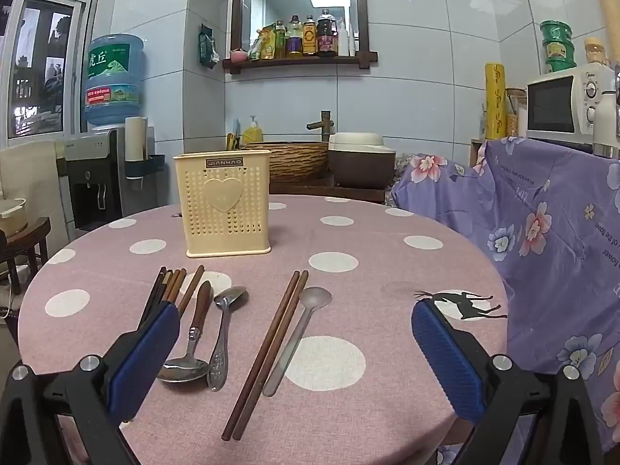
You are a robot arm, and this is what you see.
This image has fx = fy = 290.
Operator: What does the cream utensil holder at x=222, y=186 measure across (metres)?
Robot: 0.131m wide.
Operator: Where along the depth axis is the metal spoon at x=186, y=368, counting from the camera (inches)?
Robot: 7.6in.
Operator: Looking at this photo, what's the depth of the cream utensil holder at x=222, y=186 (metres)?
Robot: Depth: 0.404m.
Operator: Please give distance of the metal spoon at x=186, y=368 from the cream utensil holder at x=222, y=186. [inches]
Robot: It comes to 10.6in.
